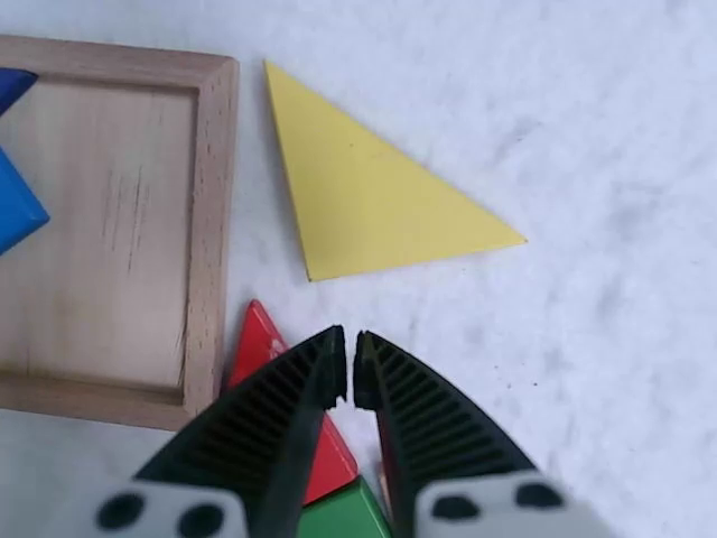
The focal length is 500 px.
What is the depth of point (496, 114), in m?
0.160
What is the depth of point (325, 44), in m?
0.158
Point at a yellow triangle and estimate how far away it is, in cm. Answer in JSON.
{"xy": [370, 191], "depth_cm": 15.6}
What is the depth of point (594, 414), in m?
0.173
